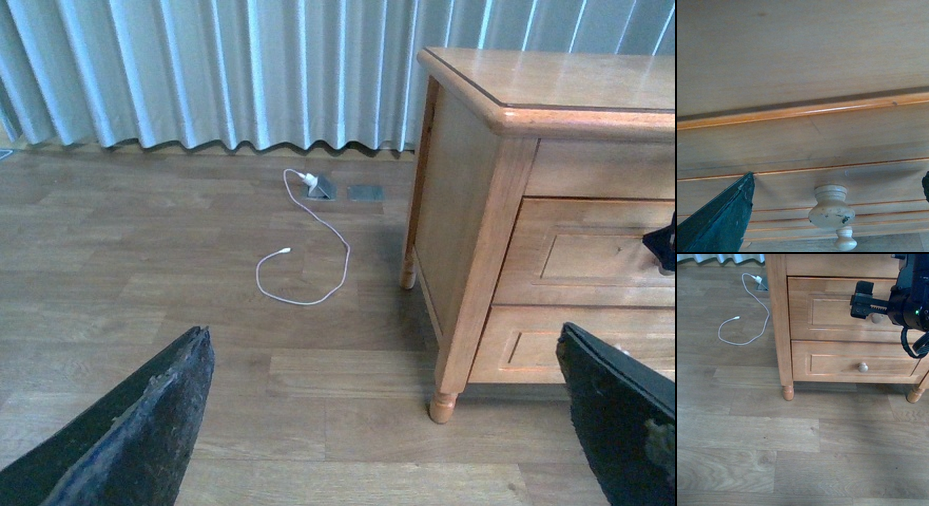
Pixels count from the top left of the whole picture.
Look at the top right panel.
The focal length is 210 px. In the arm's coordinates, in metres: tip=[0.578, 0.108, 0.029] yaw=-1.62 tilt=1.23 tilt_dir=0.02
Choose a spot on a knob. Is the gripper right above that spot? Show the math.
Knob: at (830, 206)
Where the gripper would land: (834, 175)
Offset right in the image: about -0.004 m
Offset up in the image: about -0.010 m
Image right, in the arm's axes = (cos(yaw), sin(yaw)) = (cos(-1.62), sin(-1.62)) = (-0.049, -0.999)
Image up, in the arm's axes = (-sin(yaw), cos(yaw)) = (0.999, -0.049)
Move = offset right * image right + offset up * image up = -0.004 * (-0.049, -0.999) + (-0.010) * (0.999, -0.049) = (-0.010, 0.004) m
New position = tip + move = (0.578, 0.108) + (-0.010, 0.004) = (0.568, 0.112) m
Distance to move = sqrt((-0.010)^2 + 0.004^2) = 0.011 m
Lined up (within 0.02 m)? 0.011 < 0.02, so yes
